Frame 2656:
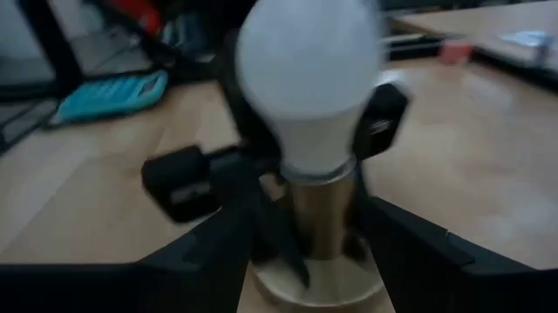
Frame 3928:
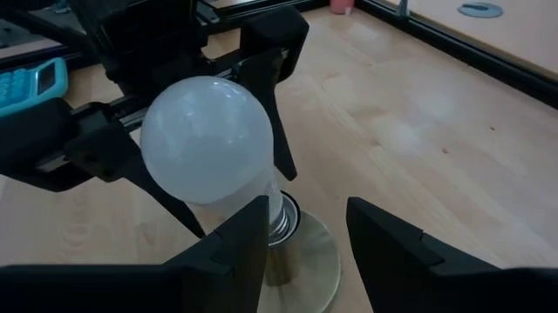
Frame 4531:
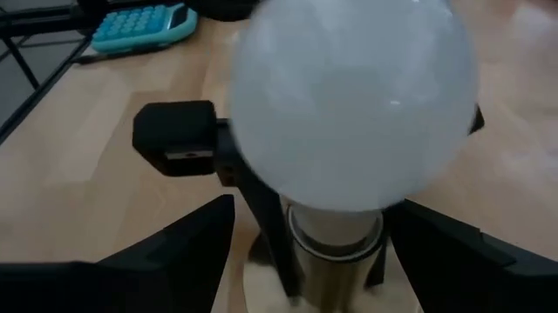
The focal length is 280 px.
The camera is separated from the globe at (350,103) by 5.7 cm.
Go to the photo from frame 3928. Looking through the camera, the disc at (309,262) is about 22.5 cm away.
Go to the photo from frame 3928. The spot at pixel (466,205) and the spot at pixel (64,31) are 59.0 cm apart.
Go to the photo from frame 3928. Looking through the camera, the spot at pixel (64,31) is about 44.0 cm away.
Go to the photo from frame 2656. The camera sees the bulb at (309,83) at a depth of 10.4 cm.
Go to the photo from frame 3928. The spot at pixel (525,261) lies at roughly 21.4 cm from the camera.
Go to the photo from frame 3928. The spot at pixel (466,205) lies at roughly 25.0 cm from the camera.
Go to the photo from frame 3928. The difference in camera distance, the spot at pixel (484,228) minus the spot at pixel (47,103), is 8.9 cm.
